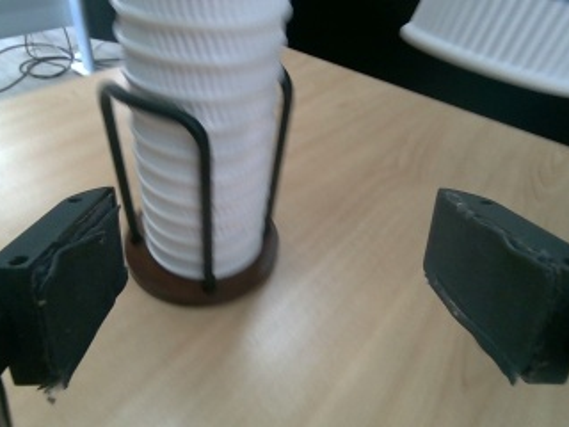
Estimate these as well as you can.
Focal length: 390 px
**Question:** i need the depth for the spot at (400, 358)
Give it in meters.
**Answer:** 0.231 m.

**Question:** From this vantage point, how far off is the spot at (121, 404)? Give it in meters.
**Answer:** 0.187 m.

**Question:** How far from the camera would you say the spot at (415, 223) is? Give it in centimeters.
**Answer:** 32.6 cm.

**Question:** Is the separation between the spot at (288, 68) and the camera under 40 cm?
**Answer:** No.

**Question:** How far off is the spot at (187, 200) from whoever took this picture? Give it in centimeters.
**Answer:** 19.7 cm.

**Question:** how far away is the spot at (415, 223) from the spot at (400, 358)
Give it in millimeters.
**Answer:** 128 mm.

